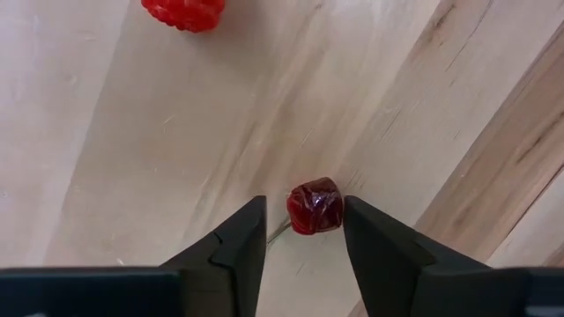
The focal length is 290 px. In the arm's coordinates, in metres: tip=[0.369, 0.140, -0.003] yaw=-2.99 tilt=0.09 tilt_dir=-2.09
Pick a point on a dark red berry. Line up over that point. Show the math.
Dark red berry: at (314, 205)
Where the gripper would land: (310, 210)
Error right in the picture ≈ 0.001 m
Error up in the picture ≈ 0.004 m
Picture right, in the arm's axes = (cos(yaw), sin(yaw)) = (cos(-2.99), sin(-2.99)) = (-0.989, -0.151)
Picture up, in the arm's axes = (-sin(yaw), cos(yaw)) = (0.151, -0.989)
Move = error right × picture right + error up × picture up = 0.001 × (-0.989, -0.151) + 0.004 × (0.151, -0.989) = (0.000, -0.004) m
Target = tip + move = (0.369, 0.140) + (0.000, -0.004) = (0.369, 0.136) m
Length of the move = √(0.000² + (-0.004)²) = 0.004 m
Lined up already (within 0.02 m)? 0.004 < 0.02, so yes
